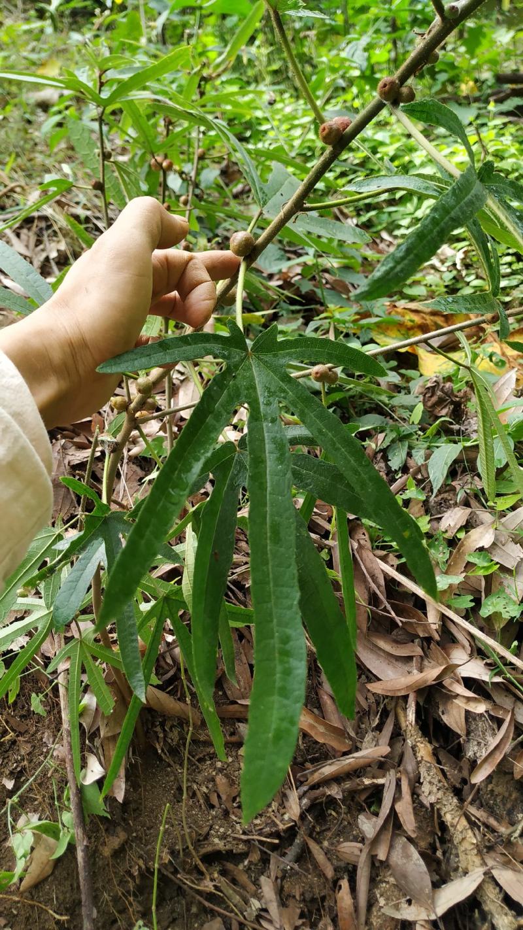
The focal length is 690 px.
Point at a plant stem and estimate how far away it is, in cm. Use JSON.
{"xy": [240, 294], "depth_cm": 38.8}
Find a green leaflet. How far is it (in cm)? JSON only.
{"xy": [271, 598], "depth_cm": 30.8}
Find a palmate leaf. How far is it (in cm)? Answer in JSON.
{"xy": [266, 531], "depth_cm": 32.0}
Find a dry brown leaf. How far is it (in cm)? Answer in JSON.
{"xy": [438, 898], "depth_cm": 49.1}
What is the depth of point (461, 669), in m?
0.562
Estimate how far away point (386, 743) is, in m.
0.560
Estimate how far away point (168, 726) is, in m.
0.599
